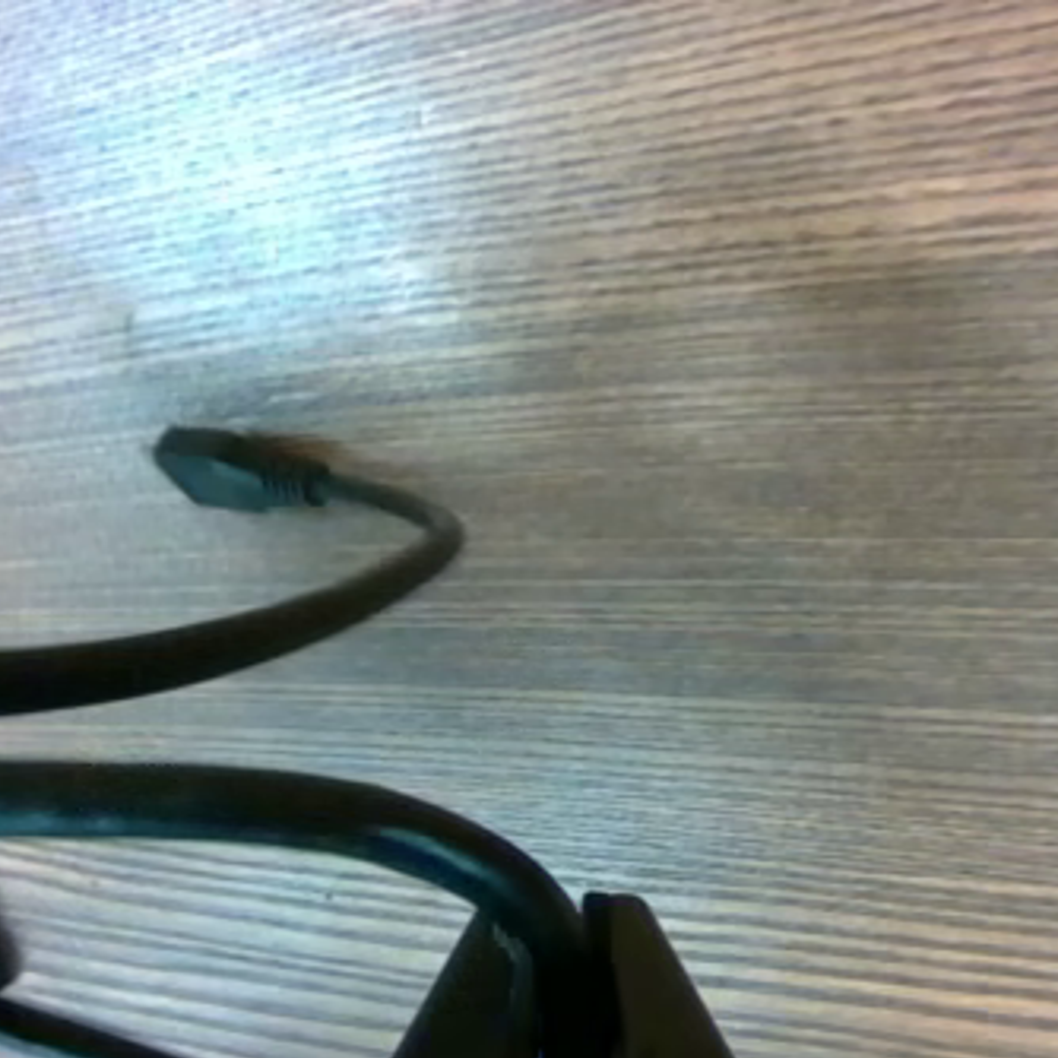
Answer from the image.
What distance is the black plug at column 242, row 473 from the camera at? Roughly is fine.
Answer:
Estimated at 9 inches.
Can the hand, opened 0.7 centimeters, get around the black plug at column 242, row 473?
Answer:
no
